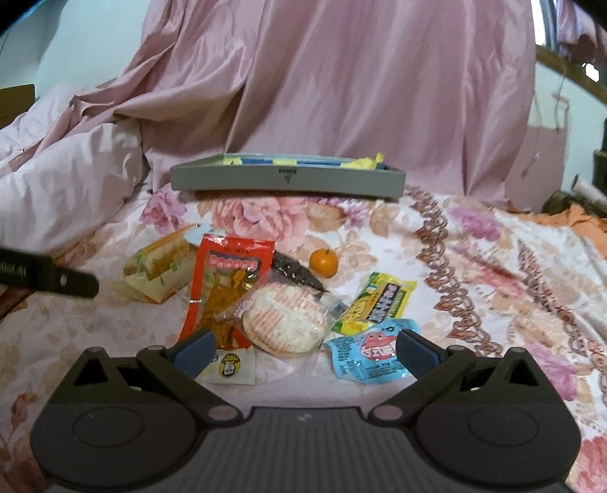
which one closer to camera, the yellow bread pack at (160, 270) or the blue jelly pack at (369, 351)? Answer: blue jelly pack
Is point (227, 317) farther from the camera than the grey shallow box at (286, 178)? Answer: No
Are the camera and the yellow-green candy bar at (378, 303) separated by more than 22 cm? Answer: Yes
Report the depth difference of point (118, 295) with respect to the round rice cracker pack at (285, 316). Give it in centimeters. Digits only. Answer: 3.8
Nearer to camera: the red snack bag at (226, 288), or point (500, 193)? Answer: red snack bag at (226, 288)
Compute the depth of point (364, 152) in camera coordinates. Give it in centimeters. Digits only. Answer: 62.4
